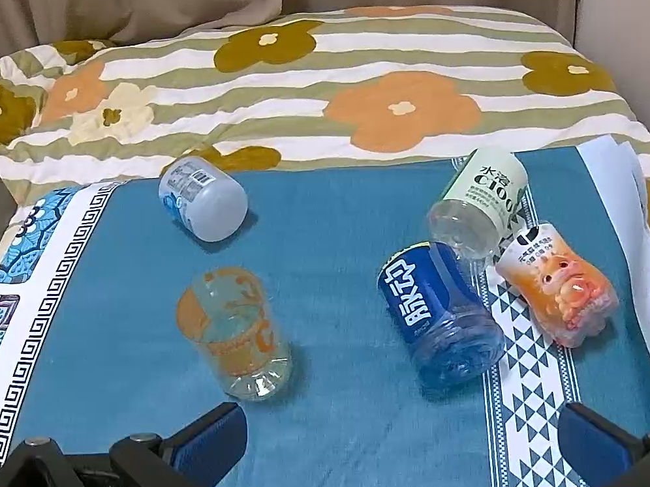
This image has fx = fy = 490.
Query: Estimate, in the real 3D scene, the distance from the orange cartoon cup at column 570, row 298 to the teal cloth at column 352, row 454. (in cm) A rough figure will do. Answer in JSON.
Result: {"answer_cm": 18}
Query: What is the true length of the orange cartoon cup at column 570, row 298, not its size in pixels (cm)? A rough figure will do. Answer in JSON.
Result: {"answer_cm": 9}
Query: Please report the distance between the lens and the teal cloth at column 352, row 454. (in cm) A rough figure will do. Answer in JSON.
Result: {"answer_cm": 31}
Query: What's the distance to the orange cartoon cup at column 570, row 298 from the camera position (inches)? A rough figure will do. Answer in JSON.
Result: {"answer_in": 12}
